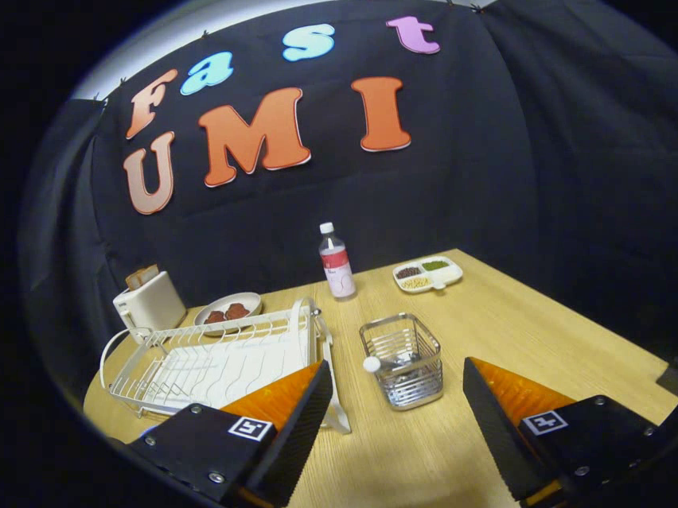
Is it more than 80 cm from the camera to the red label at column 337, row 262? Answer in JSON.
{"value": false}
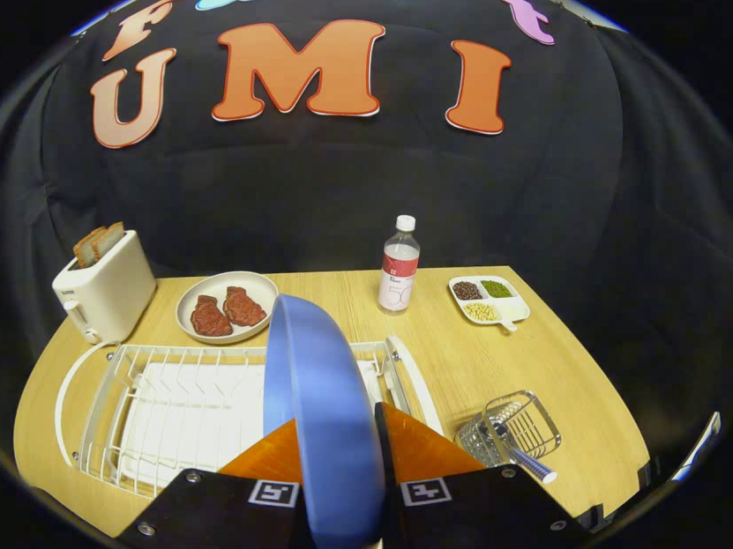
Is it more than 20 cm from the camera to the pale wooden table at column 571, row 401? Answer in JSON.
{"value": true}
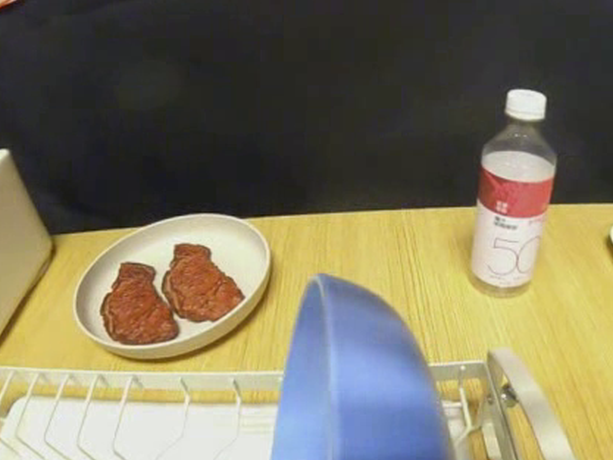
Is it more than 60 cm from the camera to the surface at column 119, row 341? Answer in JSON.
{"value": false}
